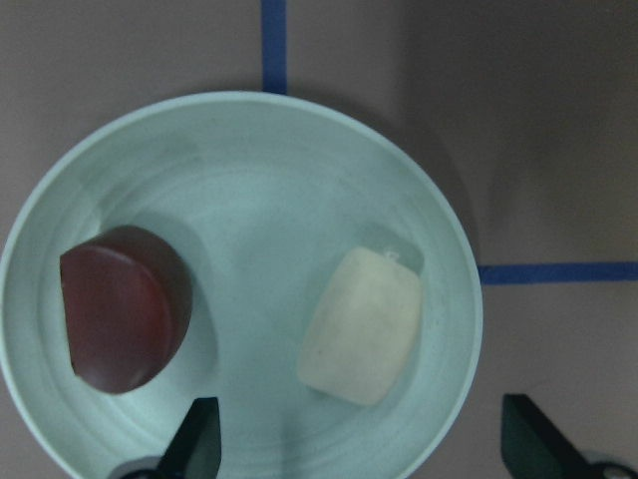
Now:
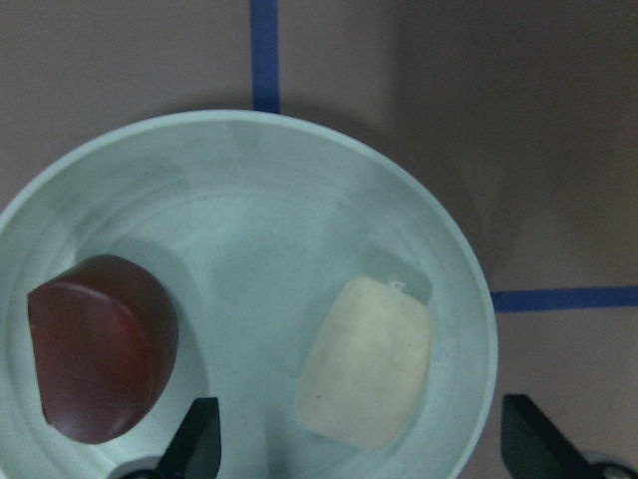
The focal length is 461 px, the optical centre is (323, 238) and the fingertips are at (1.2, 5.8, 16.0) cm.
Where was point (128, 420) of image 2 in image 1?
[146, 373]
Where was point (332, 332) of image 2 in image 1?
[333, 295]
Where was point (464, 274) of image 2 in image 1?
[453, 249]
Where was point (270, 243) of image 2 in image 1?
[277, 217]
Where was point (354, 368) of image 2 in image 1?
[352, 326]
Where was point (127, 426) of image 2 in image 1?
[145, 379]
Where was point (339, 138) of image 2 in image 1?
[340, 118]
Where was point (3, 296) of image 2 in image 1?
[36, 262]
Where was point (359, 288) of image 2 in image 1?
[357, 257]
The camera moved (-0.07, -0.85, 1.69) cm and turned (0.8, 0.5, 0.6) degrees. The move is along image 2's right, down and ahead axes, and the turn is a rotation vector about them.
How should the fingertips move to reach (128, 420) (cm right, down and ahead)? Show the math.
Same point in image 1: (146, 373)
Lens distortion: small
With the camera's turn undone = (146, 373) rotated by (-0.8, -0.5, -0.6) degrees = (142, 382)
Parallax in y = 382 − 420 = -38 px
Pixels from centre = 382 − 238 = 144 px
Depth = (focal length × move down − pixels from centre × move ahead) / parallax = (461 × (-0.85) − 144 × 1.69) / (-38) = (-391.85 − 243.36) / (-38) = -635.21 / (-38) = 16.7 cm
Right of the camera = (x − centre x) × depth / focal length = (128 − 323) × 16.7 / 461 = -7.1 cm
Down from the camera = (y − centre y) × depth / focal length = (420 − 238) × 16.7 / 461 = 6.6 cm
Offset = (right, down, depth) − fingertips = (-7.1, 6.6, 16.7) − (1.2, 5.8, 16.0) = (-8.3, 0.8, 0.7) cm
Between the fingers? no
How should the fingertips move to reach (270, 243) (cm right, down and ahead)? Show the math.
Same point in image 1: (277, 217)
Lens distortion: small
With the camera's turn undone = (277, 217) rotated by (-0.8, -0.5, -0.6) degrees = (273, 224)
Parallax in y = 224 − 243 = -19 px
Pixels from centre = 224 − 238 = -14 px
Depth = (focal length × move down − pixels from centre × move ahead) / parallax = (461 × (-0.85) − (-14) × 1.69) / (-19) = (-391.85 − (-23.66)) / (-19) = -368.19 / (-19) = 19.4 cm
Right of the camera = (x − centre x) × depth / focal length = (270 − 323) × 19.4 / 461 = -2.2 cm
Down from the camera = (y − centre y) × depth / focal length = (243 − 238) × 19.4 / 461 = 0.2 cm
Offset = (right, down, depth) − fingertips = (-2.2, 0.2, 19.4) − (1.2, 5.8, 16.0) = (-3.4, -5.6, 3.4) cm
Between the fingers? no
